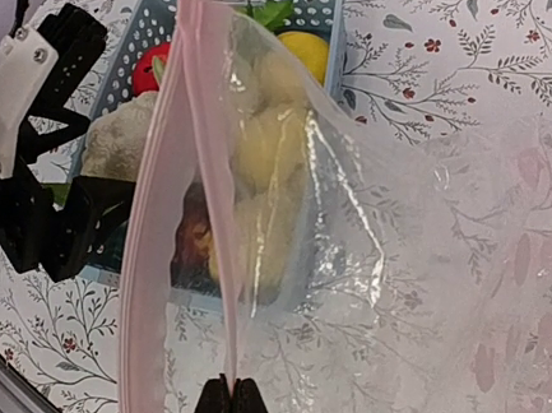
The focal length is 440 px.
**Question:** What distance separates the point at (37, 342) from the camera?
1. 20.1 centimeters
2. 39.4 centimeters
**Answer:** 2. 39.4 centimeters

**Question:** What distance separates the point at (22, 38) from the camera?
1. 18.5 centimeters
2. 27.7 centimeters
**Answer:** 1. 18.5 centimeters

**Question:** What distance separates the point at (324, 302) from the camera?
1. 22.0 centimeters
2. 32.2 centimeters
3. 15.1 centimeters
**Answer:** 2. 32.2 centimeters

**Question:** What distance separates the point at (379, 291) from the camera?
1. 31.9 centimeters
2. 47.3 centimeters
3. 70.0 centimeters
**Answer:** 1. 31.9 centimeters

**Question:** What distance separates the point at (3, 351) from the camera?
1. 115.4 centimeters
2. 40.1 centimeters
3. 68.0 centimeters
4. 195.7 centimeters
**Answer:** 2. 40.1 centimeters

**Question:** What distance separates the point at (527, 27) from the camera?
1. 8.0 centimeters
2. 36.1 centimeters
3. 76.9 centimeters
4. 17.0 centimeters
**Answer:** 2. 36.1 centimeters

